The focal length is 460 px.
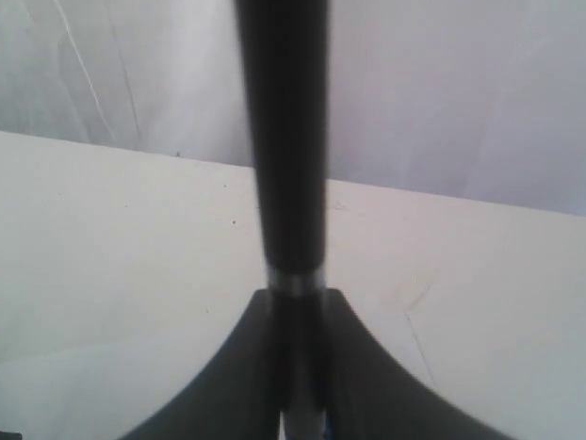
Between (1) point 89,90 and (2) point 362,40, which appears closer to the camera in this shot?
(2) point 362,40

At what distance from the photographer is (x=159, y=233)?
397 mm

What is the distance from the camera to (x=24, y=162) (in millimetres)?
448

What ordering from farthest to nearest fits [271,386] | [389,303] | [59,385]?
[389,303], [59,385], [271,386]

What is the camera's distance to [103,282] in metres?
0.366

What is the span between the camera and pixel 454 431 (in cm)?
6.2

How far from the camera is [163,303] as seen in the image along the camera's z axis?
354 millimetres

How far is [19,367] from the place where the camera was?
1.060 ft

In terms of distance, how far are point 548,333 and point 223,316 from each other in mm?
236

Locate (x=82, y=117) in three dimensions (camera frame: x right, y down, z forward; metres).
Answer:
(-0.261, -0.127, 0.573)

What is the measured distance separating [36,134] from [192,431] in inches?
25.83

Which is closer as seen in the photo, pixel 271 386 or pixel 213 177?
pixel 271 386

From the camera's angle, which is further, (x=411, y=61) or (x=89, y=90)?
(x=89, y=90)

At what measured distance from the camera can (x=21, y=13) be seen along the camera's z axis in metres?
0.488

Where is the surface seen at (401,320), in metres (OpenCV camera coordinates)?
(0.080, 0.074, 0.348)

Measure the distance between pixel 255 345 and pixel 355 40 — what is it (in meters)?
0.383

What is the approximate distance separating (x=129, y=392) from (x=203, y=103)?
308mm

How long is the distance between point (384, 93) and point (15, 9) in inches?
15.70

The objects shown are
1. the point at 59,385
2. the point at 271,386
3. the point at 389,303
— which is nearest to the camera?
the point at 271,386

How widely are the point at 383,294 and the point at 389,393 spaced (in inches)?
11.60

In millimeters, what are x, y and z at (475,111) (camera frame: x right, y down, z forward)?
(178, -106, 455)

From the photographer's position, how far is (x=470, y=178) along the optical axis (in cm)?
51.4

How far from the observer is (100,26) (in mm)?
474
